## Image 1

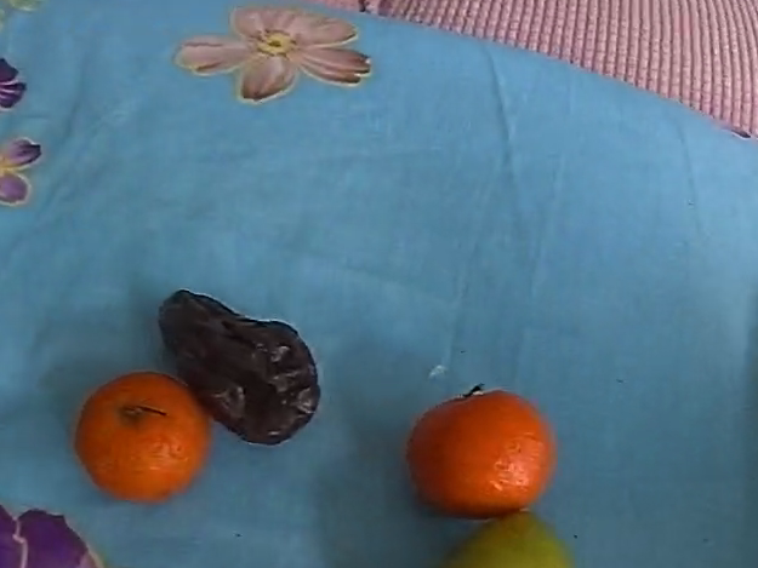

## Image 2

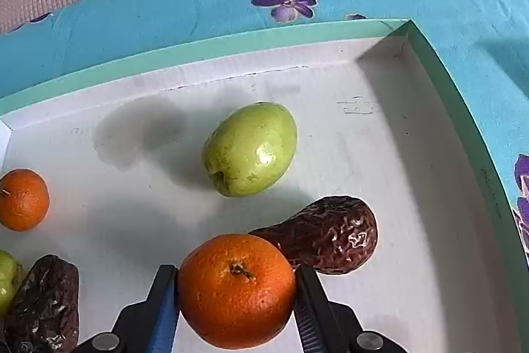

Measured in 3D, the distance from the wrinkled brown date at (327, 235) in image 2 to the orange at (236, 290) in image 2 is 4.7 cm.
